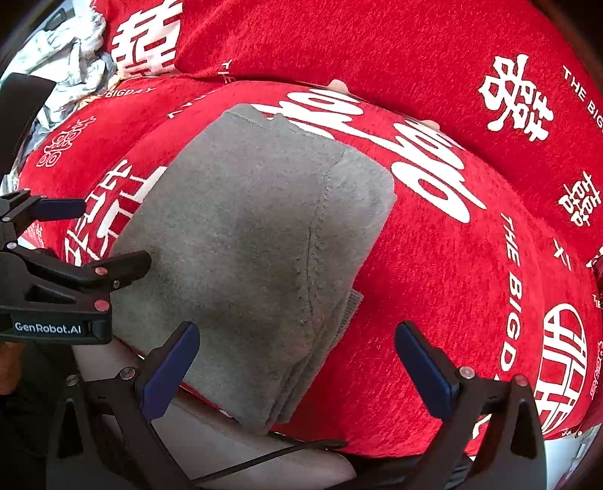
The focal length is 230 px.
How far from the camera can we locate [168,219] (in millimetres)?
162

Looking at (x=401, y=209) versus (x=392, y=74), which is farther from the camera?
(x=392, y=74)

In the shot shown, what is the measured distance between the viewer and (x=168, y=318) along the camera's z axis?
0.460 feet

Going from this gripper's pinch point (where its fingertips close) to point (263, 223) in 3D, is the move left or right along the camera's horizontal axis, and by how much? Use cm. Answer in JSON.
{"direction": "left", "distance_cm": 2.6}

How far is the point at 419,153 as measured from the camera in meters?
0.293

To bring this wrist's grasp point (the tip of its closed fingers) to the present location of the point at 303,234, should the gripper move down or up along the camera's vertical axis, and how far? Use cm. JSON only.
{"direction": "up", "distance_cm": 5.2}

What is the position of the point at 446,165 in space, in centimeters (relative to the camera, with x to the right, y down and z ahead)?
(23.3, -14.6, 29.2)

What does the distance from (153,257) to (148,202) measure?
62 millimetres

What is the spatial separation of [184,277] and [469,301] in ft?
0.846

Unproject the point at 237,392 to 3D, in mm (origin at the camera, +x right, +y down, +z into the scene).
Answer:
(-39, 87, 127)

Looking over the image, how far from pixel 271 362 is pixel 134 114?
549mm

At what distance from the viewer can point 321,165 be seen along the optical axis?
196 mm

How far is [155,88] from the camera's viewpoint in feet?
1.277

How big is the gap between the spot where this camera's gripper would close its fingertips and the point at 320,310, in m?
0.015

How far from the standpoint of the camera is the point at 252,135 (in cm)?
22.2

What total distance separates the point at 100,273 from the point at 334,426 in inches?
8.26

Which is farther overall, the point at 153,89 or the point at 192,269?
the point at 153,89

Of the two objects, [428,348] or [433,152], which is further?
[433,152]

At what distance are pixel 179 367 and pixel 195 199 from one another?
0.133m

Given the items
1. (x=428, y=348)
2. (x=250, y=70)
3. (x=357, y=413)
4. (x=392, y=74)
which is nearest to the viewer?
(x=428, y=348)

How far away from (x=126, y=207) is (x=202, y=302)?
19.1 centimetres

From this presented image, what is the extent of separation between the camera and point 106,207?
0.226 meters

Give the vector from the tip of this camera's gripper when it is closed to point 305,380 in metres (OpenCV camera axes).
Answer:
(0.003, 0.048, 0.015)

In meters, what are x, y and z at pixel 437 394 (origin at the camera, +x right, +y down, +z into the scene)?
(0.052, 0.051, 0.064)

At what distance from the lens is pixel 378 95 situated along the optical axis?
1.103ft

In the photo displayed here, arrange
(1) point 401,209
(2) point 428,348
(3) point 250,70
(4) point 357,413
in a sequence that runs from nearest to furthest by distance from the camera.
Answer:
(2) point 428,348 < (4) point 357,413 < (1) point 401,209 < (3) point 250,70

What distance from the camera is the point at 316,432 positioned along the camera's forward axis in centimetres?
16.8
